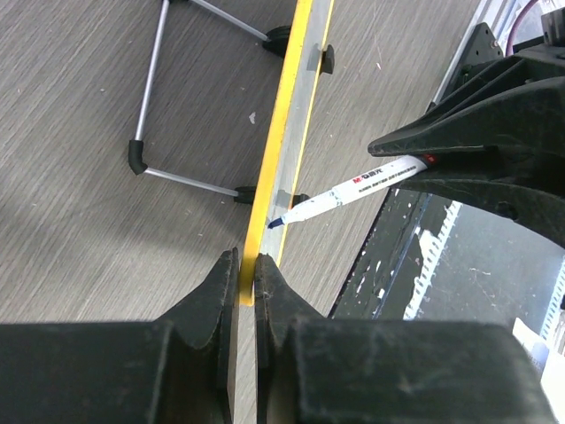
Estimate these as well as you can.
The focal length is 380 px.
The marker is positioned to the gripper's right.
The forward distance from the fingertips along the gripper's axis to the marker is 5.3 cm.
